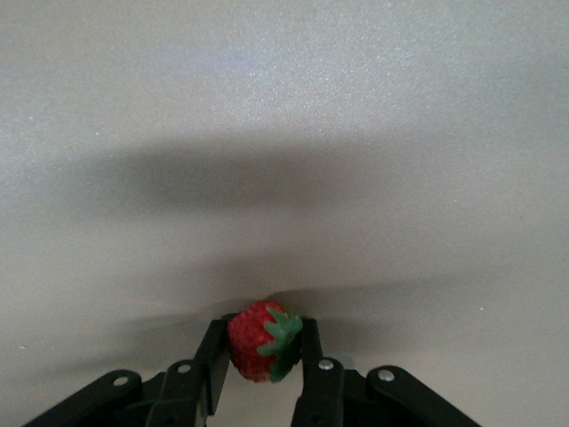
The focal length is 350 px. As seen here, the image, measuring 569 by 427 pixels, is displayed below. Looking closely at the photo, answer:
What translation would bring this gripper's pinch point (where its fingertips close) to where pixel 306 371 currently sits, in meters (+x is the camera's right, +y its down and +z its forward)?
(0.018, -0.005, -0.044)

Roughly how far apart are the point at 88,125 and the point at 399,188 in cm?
12.7

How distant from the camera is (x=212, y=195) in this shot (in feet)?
0.463

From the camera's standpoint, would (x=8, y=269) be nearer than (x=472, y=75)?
No

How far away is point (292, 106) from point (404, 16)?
5.1 centimetres

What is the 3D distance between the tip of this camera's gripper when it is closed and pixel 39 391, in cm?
11.3

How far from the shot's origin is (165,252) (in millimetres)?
147

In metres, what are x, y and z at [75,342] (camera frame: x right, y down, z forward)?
(-0.099, 0.059, 0.159)

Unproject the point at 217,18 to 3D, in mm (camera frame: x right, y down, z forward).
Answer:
(-25, -72, 125)

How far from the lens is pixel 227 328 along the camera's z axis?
14.7 centimetres

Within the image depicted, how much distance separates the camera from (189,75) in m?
0.130

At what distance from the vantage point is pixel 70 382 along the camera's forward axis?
0.165 m

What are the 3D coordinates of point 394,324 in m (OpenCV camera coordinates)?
(0.048, 0.049, 0.153)

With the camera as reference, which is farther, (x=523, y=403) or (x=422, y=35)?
(x=523, y=403)

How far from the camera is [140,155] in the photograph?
0.138m

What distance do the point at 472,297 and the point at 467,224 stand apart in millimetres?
33

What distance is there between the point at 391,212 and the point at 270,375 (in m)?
0.081

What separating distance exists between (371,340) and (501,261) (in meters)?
0.065

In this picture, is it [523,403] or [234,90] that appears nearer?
[234,90]

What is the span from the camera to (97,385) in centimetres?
10.7

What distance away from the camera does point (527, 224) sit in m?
0.140

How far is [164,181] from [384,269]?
0.099 m

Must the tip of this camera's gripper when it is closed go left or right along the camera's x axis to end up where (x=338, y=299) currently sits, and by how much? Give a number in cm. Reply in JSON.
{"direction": "right", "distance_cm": 3.3}

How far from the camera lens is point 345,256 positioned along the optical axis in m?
0.146

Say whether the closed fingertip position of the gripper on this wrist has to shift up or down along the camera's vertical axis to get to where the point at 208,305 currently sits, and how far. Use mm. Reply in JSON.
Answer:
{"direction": "up", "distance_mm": 19}
